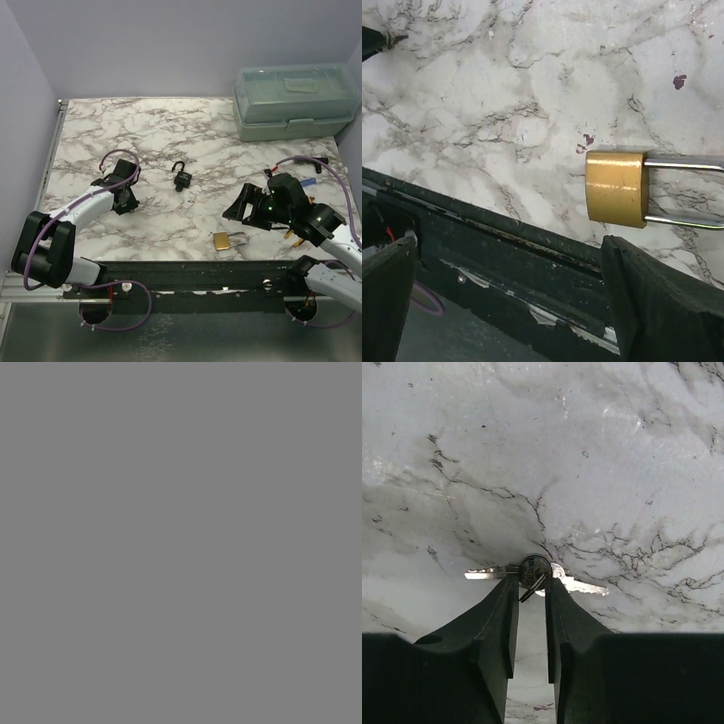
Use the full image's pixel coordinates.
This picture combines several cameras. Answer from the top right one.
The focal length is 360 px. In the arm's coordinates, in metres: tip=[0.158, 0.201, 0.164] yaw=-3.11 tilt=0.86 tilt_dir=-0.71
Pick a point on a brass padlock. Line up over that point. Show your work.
Brass padlock: at (617, 188)
Going straight down, the gripper lands at: (643, 174)
Offset right in the picture: about -0.018 m
Offset up in the picture: about -0.012 m
Picture right, in the arm's axes = (cos(yaw), sin(yaw)) = (cos(-3.11), sin(-3.11)) = (-1.000, -0.032)
Picture up, in the arm's axes = (-sin(yaw), cos(yaw)) = (0.032, -1.000)
Move = offset right * picture right + offset up * picture up = -0.018 * (-1.000, -0.032) + (-0.012) * (0.032, -1.000) = (0.018, 0.013) m
Goal = tip + move = (0.158, 0.201) + (0.018, 0.013) = (0.176, 0.214) m
Length of the move = sqrt(0.018^2 + 0.013^2) = 0.022 m
Lined up before moving (within 0.02 m)? 0.022 >= 0.02, so no
